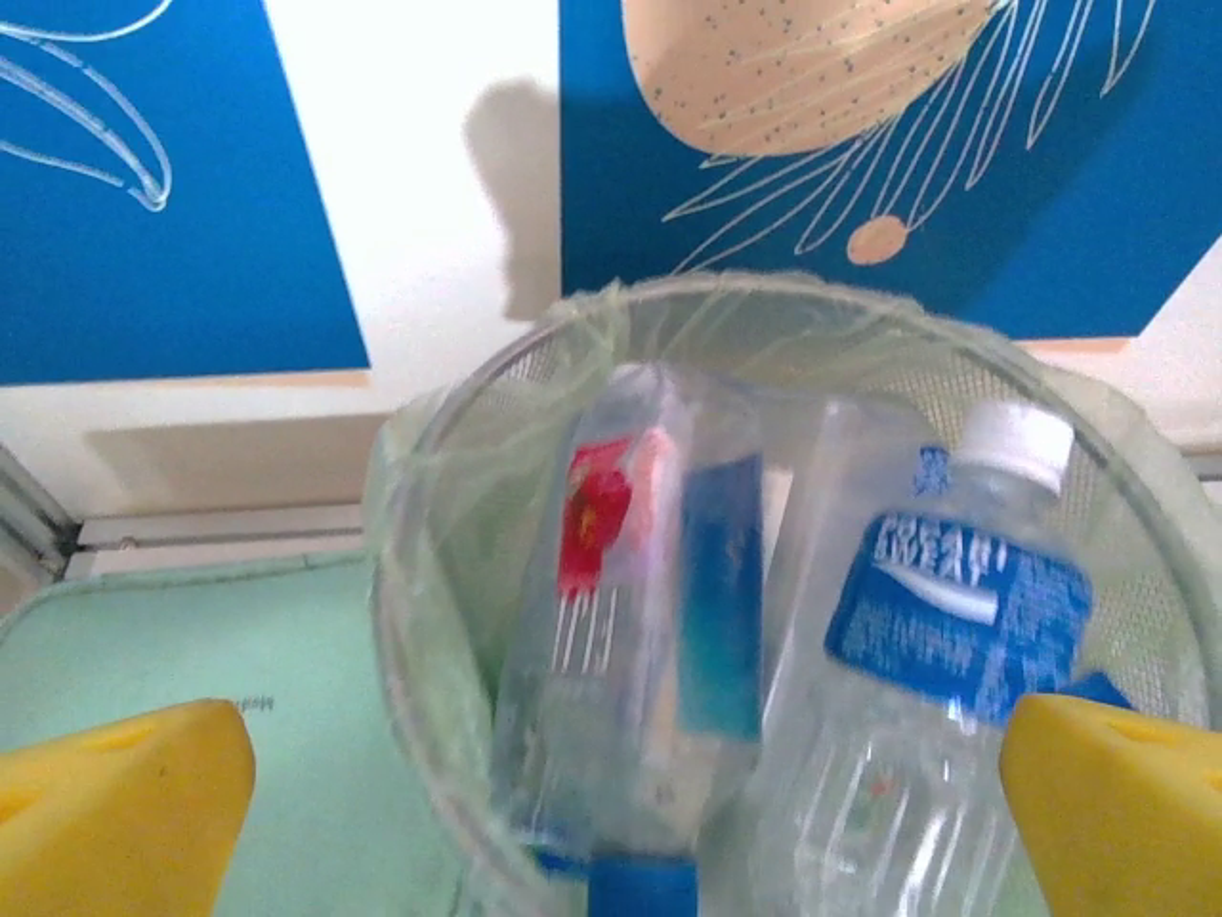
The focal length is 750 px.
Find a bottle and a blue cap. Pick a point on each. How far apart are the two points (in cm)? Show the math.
Bottle: at (961, 612), depth ≈ 19.3 cm
Blue cap: at (642, 887), depth ≈ 19.6 cm
Offset in the image plane ≈ 11.0 cm
Depth offset = 19.6 - 19.3 = 0.3 cm
Distance = √(offset in the image plane² + depth offset²) = √(11.0² + 0.3²) = 11.0 cm
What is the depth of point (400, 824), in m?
0.36
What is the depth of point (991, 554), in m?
0.20
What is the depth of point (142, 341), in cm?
44.2
